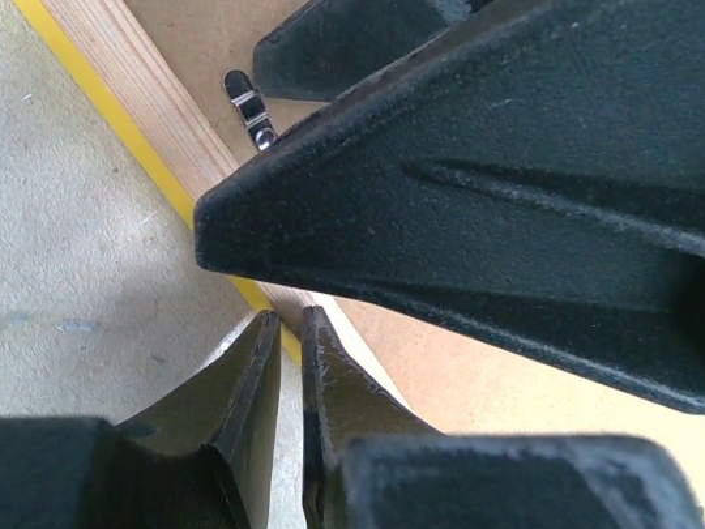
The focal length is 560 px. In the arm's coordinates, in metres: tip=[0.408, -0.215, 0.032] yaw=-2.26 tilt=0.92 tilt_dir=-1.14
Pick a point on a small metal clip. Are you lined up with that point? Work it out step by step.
Small metal clip: at (246, 98)
Where the gripper would land if lowered straight down: (263, 308)
Gap right in the image ≈ -0.009 m
Gap up in the image ≈ 0.059 m
Image right, in the arm's axes = (cos(yaw), sin(yaw)) = (cos(-2.26), sin(-2.26)) = (-0.636, -0.772)
Image up, in the arm's axes = (-sin(yaw), cos(yaw)) = (0.772, -0.636)
Move = gap right · image right + gap up · image up = -0.009 · (-0.636, -0.772) + 0.059 · (0.772, -0.636) = (0.051, -0.031) m
Goal = tip + move = (0.408, -0.215) + (0.051, -0.031) = (0.459, -0.246) m
Distance to move = √(0.051² + (-0.031)²) = 0.060 m
Lined up (within 0.02 m)? 0.060 ≥ 0.02, so no
